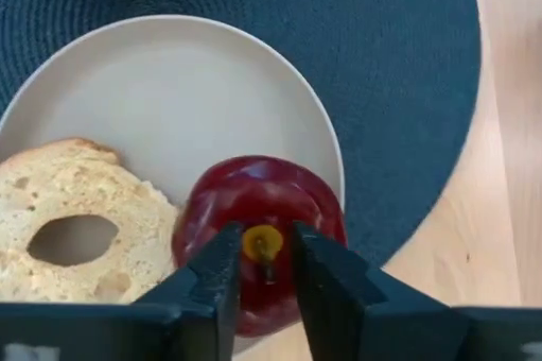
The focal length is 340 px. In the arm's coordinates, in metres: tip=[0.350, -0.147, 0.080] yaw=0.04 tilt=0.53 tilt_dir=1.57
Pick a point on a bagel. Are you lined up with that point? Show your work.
Bagel: at (63, 179)
Going straight down, the gripper lands at: (264, 233)
Gap right in the image ≈ -0.093 m
Gap up in the image ≈ 0.027 m
Image right, in the arm's axes = (cos(yaw), sin(yaw)) = (cos(0.04), sin(0.04)) = (0.999, 0.040)
Image up, in the arm's axes = (-sin(yaw), cos(yaw)) = (-0.040, 0.999)
Move = gap right * image right + gap up * image up = -0.093 * (0.999, 0.040) + 0.027 * (-0.040, 0.999) = (-0.094, 0.023) m
Target = tip + move = (0.350, -0.147) + (-0.094, 0.023) = (0.256, -0.124) m
Length of the move = sqrt((-0.094)^2 + 0.023^2) = 0.097 m
Lined up (within 0.02 m)? 0.097 >= 0.02, so no
